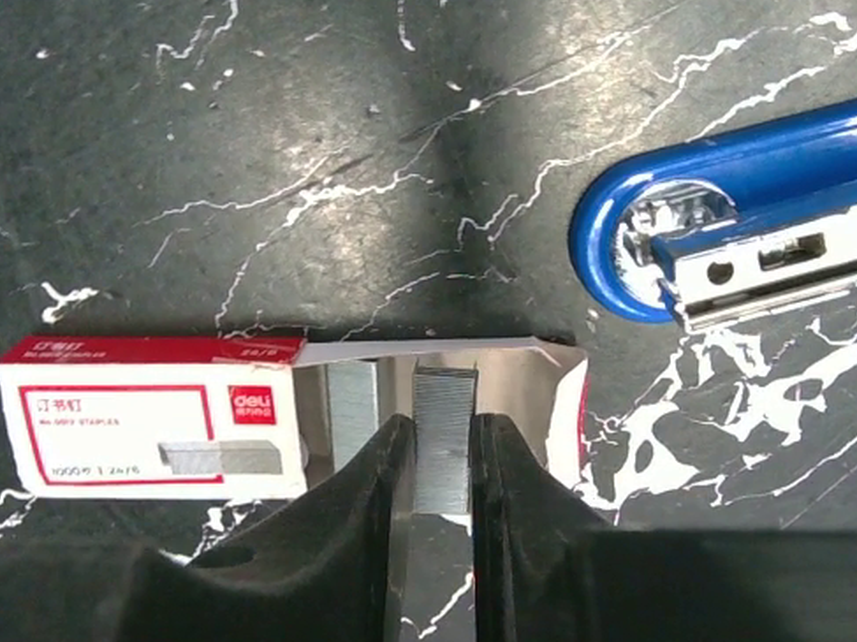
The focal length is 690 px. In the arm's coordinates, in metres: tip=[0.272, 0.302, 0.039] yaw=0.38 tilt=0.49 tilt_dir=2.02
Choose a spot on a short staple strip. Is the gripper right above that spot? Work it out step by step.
Short staple strip: at (444, 389)
Where the gripper would land: (448, 403)
Gap right in the picture ≈ -0.001 m
Gap up in the picture ≈ 0.003 m
Picture right, in the arm's axes = (cos(yaw), sin(yaw)) = (cos(0.38), sin(0.38)) = (0.929, 0.371)
Picture up, in the arm's axes = (-sin(yaw), cos(yaw)) = (-0.371, 0.929)
Move = gap right × picture right + gap up × picture up = -0.001 × (0.929, 0.371) + 0.003 × (-0.371, 0.929) = (-0.002, 0.002) m
New position = tip + move = (0.272, 0.302) + (-0.002, 0.002) = (0.270, 0.304) m
Length of the move = √((-0.002)² + 0.002²) = 0.003 m
Lined up (within 0.02 m)? 0.003 < 0.02, so yes
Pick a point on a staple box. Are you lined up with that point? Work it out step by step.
Staple box: at (145, 431)
Where the gripper would land: (448, 403)
Gap right in the picture ≈ -0.069 m
Gap up in the picture ≈ -0.007 m
Picture right, in the arm's axes = (cos(yaw), sin(yaw)) = (cos(0.38), sin(0.38)) = (0.929, 0.371)
Picture up, in the arm's axes = (-sin(yaw), cos(yaw)) = (-0.371, 0.929)
Move = gap right × picture right + gap up × picture up = -0.069 × (0.929, 0.371) + (-0.007) × (-0.371, 0.929) = (-0.062, -0.032) m
New position = tip + move = (0.272, 0.302) + (-0.062, -0.032) = (0.210, 0.270) m
Length of the move = √((-0.062)² + (-0.032)²) = 0.070 m
Lined up (within 0.02 m)? 0.070 ≥ 0.02, so no
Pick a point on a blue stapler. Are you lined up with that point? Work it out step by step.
Blue stapler: at (801, 150)
Where the gripper would land: (448, 403)
Gap right in the picture ≈ 0.072 m
Gap up in the picture ≈ 0.057 m
Picture right, in the arm's axes = (cos(yaw), sin(yaw)) = (cos(0.38), sin(0.38)) = (0.929, 0.371)
Picture up, in the arm's axes = (-sin(yaw), cos(yaw)) = (-0.371, 0.929)
Move = gap right × picture right + gap up × picture up = 0.072 × (0.929, 0.371) + 0.057 × (-0.371, 0.929) = (0.046, 0.080) m
New position = tip + move = (0.272, 0.302) + (0.046, 0.080) = (0.318, 0.382) m
Length of the move = √(0.046² + 0.080²) = 0.092 m
Lined up (within 0.02 m)? 0.092 ≥ 0.02, so no
